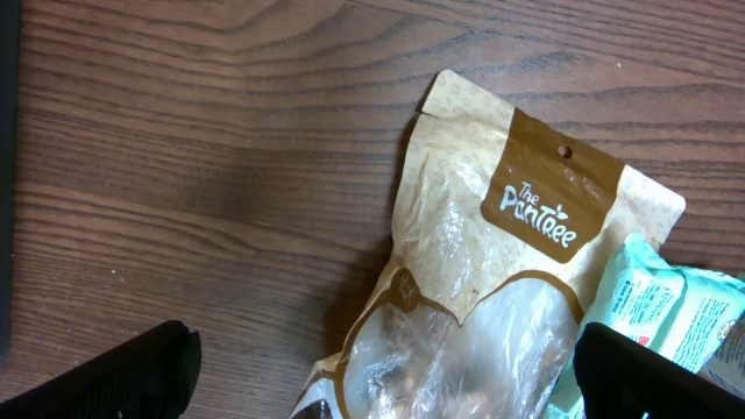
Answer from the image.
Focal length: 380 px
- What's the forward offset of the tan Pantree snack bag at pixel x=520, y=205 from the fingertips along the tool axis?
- 94 mm
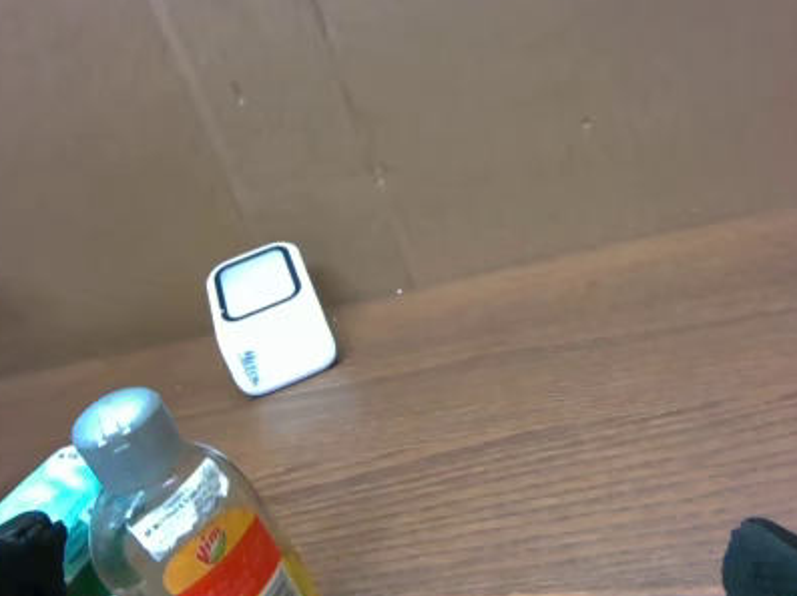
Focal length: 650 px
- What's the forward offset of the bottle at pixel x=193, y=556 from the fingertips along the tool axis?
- 98 mm
